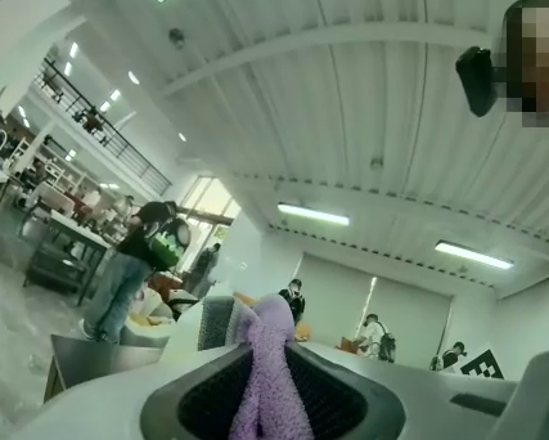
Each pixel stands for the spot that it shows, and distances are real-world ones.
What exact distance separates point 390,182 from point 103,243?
11.606ft

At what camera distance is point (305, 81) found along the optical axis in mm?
1772

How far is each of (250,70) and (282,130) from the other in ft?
2.727

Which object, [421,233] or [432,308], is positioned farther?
[432,308]

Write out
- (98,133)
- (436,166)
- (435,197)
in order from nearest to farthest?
(436,166) → (435,197) → (98,133)

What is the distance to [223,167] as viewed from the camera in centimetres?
362.8

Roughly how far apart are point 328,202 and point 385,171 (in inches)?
42.03

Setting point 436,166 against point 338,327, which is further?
point 338,327

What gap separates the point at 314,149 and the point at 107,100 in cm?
760.4

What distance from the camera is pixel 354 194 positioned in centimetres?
278.9

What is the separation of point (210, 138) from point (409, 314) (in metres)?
5.326

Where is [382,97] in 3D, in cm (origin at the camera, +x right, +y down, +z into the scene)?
(98.3, -114.5, 155.7)

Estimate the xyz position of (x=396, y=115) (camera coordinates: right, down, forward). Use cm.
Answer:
(115.0, -101.9, 161.8)

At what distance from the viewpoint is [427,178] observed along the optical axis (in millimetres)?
2003

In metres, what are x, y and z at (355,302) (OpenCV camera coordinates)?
(1.840, 1.815, 3.952)

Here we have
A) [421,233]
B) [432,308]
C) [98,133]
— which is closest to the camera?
[421,233]

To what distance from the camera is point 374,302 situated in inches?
151.83

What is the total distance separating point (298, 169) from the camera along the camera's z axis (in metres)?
2.990

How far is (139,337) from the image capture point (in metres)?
1.410

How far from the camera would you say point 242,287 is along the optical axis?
4.626 m

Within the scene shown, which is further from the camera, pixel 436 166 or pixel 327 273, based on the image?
pixel 327 273

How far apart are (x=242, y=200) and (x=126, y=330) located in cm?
327.5

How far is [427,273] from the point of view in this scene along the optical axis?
360.0cm
